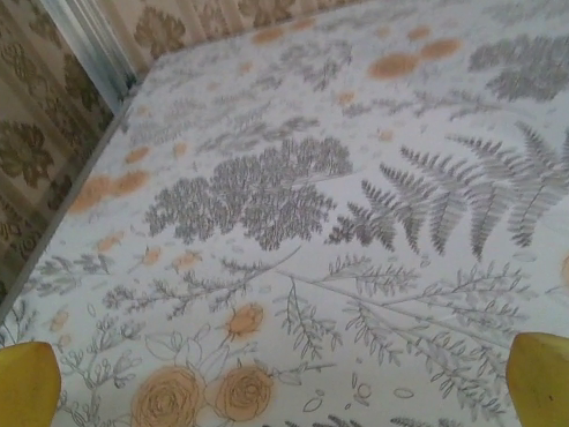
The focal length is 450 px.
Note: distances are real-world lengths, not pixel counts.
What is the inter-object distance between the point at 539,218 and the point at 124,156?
1.094 ft

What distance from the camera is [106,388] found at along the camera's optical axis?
0.24 meters

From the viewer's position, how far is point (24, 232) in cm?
42.7

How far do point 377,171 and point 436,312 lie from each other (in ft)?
0.35

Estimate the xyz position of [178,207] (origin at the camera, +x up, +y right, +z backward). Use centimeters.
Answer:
(0.5, -7.9, -33.1)

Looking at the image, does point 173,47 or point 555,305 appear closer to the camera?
point 555,305

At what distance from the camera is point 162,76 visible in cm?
51.0

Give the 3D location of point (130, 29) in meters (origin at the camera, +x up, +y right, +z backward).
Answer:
(0.230, -0.192, -0.547)

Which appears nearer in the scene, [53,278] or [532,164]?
[532,164]

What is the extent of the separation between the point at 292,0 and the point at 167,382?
0.44 meters

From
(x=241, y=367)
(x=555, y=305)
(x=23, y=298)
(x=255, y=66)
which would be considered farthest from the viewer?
(x=255, y=66)

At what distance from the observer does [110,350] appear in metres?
0.26

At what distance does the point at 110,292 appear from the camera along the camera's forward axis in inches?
11.40

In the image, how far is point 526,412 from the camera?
3.57 inches

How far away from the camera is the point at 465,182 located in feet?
0.87

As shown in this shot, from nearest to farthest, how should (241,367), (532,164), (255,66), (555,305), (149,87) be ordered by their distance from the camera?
(555,305), (241,367), (532,164), (255,66), (149,87)

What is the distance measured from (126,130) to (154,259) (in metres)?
0.20

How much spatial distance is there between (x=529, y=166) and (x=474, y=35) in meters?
0.17

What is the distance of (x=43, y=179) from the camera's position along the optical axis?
45.8 cm

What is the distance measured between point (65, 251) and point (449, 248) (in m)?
0.27

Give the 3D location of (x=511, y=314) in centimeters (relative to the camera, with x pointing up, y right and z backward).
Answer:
(-4.5, 10.2, -20.4)

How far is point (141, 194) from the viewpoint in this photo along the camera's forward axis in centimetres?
35.6

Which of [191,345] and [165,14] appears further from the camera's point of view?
[165,14]
